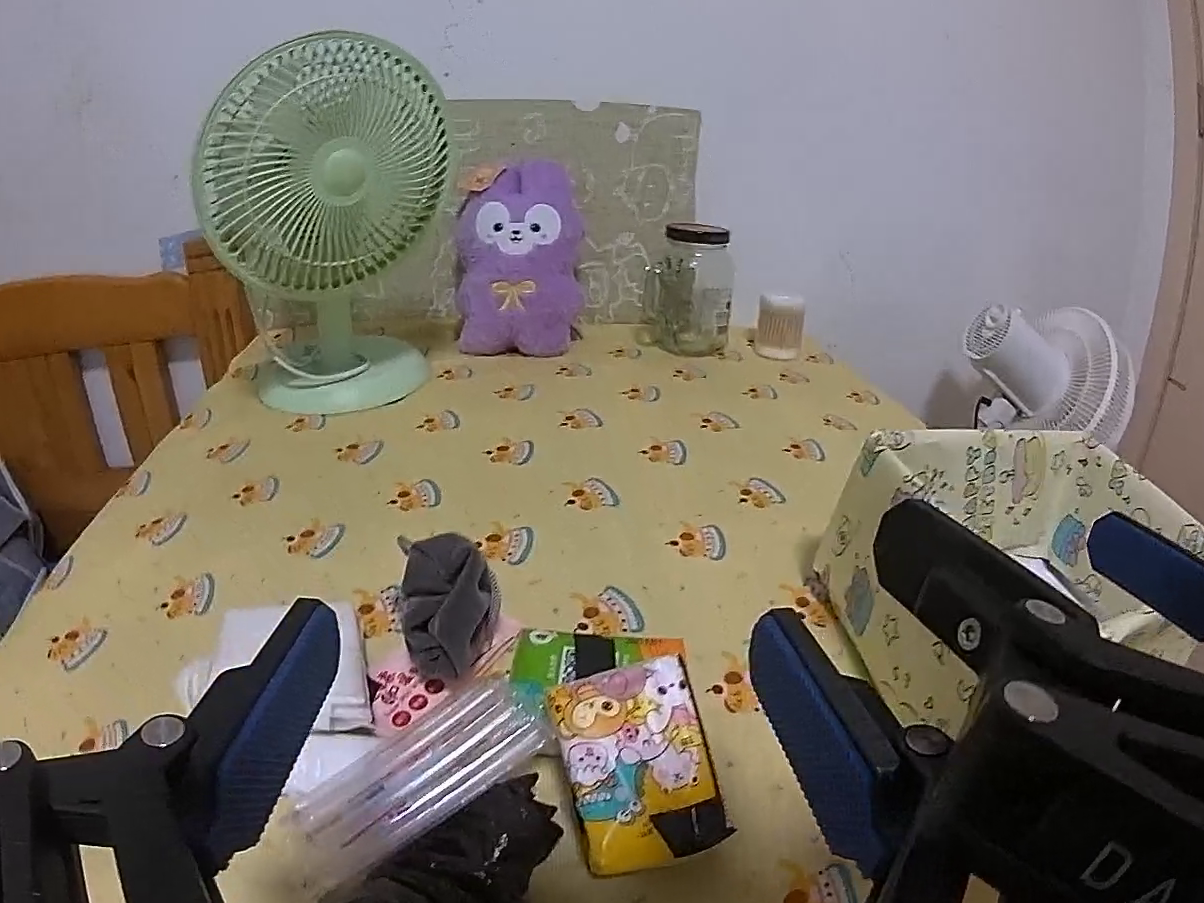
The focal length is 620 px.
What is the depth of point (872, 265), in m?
0.735
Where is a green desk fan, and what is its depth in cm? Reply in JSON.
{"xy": [325, 224], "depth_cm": 41.4}
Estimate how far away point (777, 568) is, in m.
0.333
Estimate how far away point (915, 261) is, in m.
0.734
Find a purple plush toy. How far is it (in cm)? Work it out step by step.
Position in the image: (520, 274)
Endpoints: (458, 258), (578, 258)
Apparent size = 578 - 458 = 120 px
True size ≈ 12.8 cm
Depth = focal length · true size / apparent size = 620 · 12.8 / 120 = 66.1 cm
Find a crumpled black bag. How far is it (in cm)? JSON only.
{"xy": [435, 894], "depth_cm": 13.7}
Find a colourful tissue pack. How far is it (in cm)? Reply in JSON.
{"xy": [640, 754], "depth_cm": 18.8}
